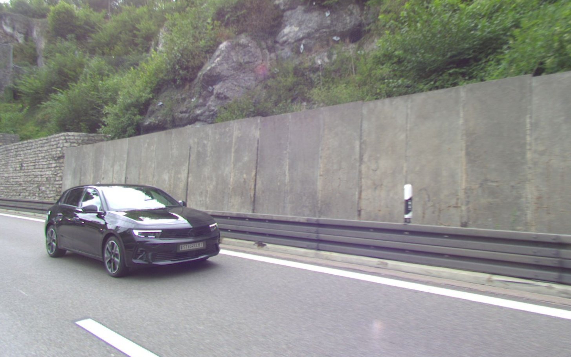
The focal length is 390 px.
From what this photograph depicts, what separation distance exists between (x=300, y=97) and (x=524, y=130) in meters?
10.0

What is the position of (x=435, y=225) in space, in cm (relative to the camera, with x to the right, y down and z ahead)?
(257, 79, 669)

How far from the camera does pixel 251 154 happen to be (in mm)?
10054

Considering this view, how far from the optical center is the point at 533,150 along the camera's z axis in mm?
5839

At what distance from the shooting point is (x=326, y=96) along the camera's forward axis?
41.7ft

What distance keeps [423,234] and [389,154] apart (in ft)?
5.69

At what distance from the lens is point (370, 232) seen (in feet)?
23.0

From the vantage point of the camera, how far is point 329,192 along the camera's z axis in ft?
27.2

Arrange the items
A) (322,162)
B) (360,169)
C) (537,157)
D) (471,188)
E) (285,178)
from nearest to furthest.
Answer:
(537,157), (471,188), (360,169), (322,162), (285,178)

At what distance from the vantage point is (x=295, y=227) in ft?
26.6

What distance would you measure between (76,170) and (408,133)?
15525 millimetres

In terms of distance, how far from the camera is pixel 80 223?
7.12 metres

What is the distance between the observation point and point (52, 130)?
3373 centimetres

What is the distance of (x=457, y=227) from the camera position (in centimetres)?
648

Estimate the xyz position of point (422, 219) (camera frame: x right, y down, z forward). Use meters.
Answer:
(2.39, 0.70, 6.83)

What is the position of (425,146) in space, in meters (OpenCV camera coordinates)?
(2.49, -0.56, 6.97)

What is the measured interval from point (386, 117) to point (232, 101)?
925 centimetres

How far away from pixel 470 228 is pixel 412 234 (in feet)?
2.92

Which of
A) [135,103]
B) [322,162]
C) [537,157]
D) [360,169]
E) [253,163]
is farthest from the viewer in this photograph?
[135,103]

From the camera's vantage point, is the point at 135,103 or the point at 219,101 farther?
the point at 135,103

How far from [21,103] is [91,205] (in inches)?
1761

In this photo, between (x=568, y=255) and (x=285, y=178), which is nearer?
(x=568, y=255)

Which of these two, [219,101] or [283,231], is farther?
[219,101]
